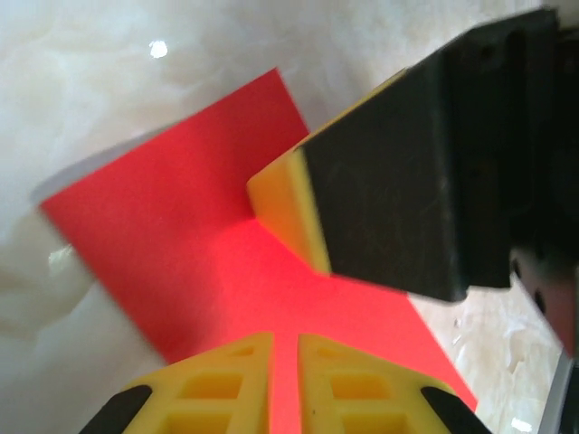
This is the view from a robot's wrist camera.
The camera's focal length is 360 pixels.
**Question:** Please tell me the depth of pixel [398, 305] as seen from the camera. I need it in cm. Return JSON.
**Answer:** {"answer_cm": 17.6}

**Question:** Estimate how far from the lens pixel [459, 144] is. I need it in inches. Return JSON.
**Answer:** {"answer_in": 3.0}

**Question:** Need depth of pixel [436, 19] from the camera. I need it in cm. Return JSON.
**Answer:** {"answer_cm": 24.2}

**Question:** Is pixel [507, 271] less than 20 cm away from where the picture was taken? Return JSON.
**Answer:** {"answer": true}

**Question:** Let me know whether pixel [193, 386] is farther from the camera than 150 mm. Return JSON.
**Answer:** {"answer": false}

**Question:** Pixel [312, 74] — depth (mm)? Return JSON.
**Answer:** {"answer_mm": 154}

